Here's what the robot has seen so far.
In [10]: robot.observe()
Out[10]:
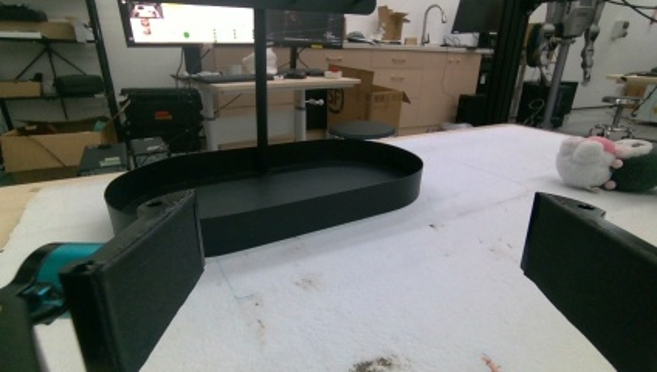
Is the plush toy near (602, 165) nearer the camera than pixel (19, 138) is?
yes

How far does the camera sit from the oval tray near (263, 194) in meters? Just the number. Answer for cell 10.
0.34

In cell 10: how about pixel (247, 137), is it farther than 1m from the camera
yes

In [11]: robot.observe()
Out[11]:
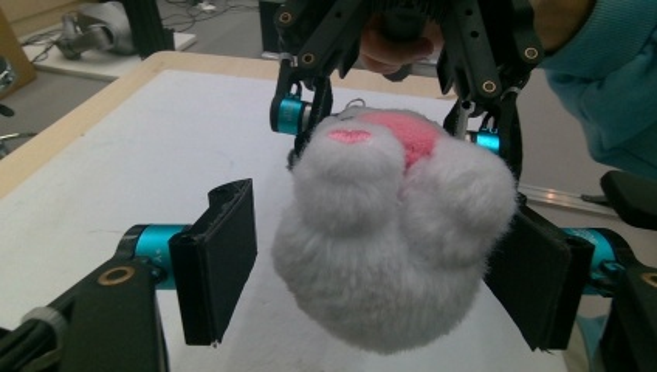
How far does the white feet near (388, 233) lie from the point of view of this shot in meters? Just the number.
0.05

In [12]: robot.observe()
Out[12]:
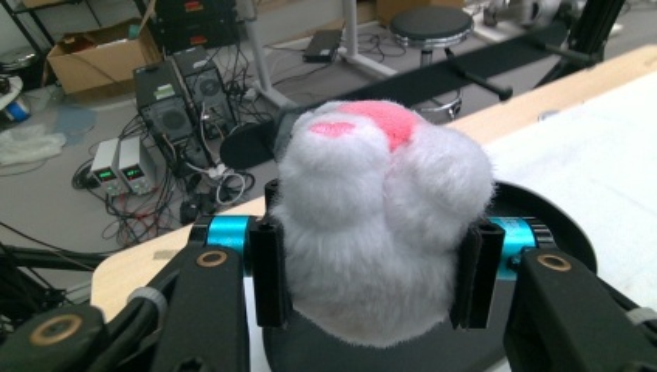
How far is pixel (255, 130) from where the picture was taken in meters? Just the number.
0.18

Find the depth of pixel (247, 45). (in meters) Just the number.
2.50

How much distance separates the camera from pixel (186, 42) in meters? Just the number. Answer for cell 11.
2.28

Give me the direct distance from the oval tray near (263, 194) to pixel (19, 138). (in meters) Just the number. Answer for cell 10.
2.35

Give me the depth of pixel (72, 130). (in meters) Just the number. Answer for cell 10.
2.18

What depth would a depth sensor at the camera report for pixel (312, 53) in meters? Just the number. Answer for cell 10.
2.55

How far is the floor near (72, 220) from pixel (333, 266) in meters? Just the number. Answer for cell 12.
1.68

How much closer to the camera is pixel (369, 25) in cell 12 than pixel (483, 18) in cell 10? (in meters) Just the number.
0.66

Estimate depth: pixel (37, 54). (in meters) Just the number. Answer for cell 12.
2.21

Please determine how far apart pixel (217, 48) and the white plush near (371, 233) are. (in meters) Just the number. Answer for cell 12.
2.75

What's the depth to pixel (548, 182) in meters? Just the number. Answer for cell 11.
1.34

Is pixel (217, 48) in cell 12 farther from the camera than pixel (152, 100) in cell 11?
yes

